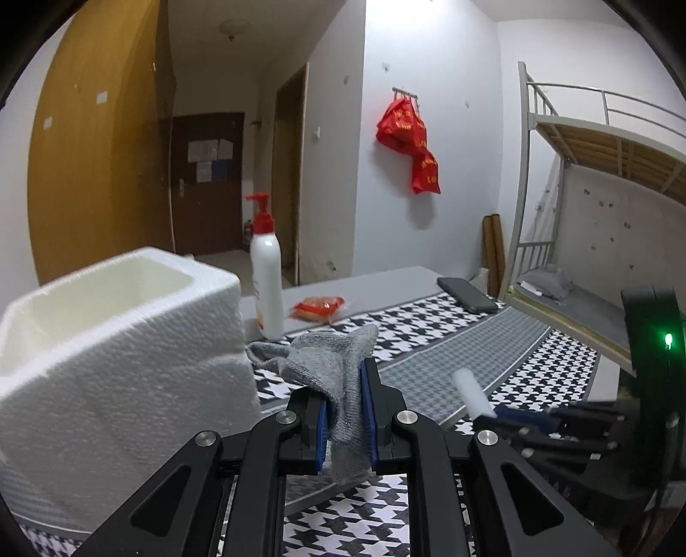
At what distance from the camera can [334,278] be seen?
1.755 metres

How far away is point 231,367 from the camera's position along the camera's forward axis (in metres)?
0.149

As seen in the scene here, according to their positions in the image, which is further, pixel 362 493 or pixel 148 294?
pixel 148 294

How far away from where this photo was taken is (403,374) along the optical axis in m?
0.311

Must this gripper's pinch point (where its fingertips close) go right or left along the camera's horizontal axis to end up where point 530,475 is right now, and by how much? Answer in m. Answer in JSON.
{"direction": "right", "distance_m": 0.050}

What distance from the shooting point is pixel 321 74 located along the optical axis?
1.389m

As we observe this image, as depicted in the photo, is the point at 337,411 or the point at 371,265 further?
the point at 371,265

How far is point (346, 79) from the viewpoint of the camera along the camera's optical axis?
3.892 ft

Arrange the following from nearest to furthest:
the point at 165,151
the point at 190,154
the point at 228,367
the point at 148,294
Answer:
the point at 228,367, the point at 148,294, the point at 165,151, the point at 190,154

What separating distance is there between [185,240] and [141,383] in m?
3.846

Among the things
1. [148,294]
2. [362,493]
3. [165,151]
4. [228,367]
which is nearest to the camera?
[228,367]

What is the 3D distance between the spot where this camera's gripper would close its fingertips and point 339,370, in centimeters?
2.2

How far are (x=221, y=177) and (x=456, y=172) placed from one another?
3.008 meters

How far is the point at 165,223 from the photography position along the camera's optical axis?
2513mm

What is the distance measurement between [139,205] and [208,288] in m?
1.936

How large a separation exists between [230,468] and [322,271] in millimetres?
1854

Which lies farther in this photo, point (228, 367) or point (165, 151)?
point (165, 151)

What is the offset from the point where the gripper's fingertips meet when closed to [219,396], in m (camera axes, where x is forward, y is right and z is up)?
(0.012, -0.077, -0.026)

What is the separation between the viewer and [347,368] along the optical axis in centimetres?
11.3

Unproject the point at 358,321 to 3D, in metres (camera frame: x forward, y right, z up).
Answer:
(0.424, 0.022, -0.038)

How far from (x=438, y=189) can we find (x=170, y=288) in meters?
1.685

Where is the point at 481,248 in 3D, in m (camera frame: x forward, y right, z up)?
(2.191, 1.269, 0.460)

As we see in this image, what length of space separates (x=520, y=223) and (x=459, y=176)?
74.3 centimetres

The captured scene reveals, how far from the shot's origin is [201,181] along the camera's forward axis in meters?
2.975

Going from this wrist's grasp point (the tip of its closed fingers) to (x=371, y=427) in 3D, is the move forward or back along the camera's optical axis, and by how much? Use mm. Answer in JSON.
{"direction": "back", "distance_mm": 53}

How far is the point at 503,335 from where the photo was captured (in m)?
0.396

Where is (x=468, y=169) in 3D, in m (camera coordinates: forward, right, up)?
(1.723, 0.967, 1.007)
